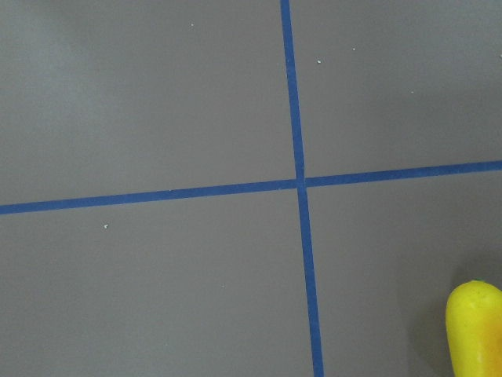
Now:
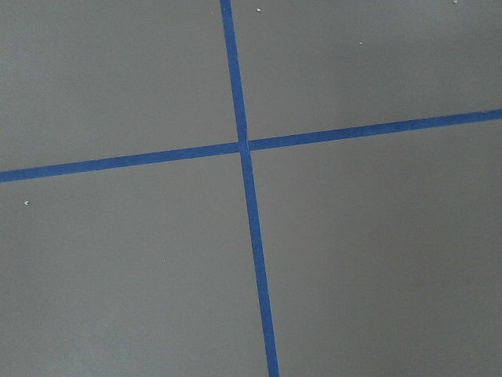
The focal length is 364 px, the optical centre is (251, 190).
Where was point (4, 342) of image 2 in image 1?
[76, 351]
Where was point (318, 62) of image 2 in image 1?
[372, 109]
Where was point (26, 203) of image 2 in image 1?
[105, 226]
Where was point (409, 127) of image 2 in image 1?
[459, 170]
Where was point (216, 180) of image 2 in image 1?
[275, 212]
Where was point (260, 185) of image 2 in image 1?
[315, 219]
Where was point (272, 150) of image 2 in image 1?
[327, 187]
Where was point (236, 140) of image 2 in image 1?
[294, 177]
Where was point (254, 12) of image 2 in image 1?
[315, 63]
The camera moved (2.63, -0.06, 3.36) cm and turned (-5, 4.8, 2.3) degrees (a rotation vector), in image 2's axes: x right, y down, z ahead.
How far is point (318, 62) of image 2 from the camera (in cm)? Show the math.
Same point in image 1: (372, 109)
Lens distortion: small
Corrected for the turn = (372, 109) rotated by (5, -4.8, -2.3) degrees = (337, 73)
Parallax in x = 337 − 318 = 19 px
Pixels from centre = 337 − 251 = 86 px
Depth = (focal length × move right − pixels from centre × move ahead) / parallax = (364 × 2.63 − 86 × 3.36) / 19 = (957.32 − 288.96) / 19 = 668.36 / 19 = 35.2 cm
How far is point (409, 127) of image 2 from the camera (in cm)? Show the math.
Same point in image 1: (459, 170)
Lens distortion: small
Corrected for the turn = (459, 170) rotated by (5, -4.8, -2.3) degrees = (420, 132)
Parallax in x = 420 − 409 = 11 px
Pixels from centre = 420 − 251 = 169 px
Depth = (focal length × move right − pixels from centre × move ahead) / parallax = (364 × 2.63 − 169 × 3.36) / 11 = (957.32 − 567.84) / 11 = 389.48 / 11 = 35.4 cm
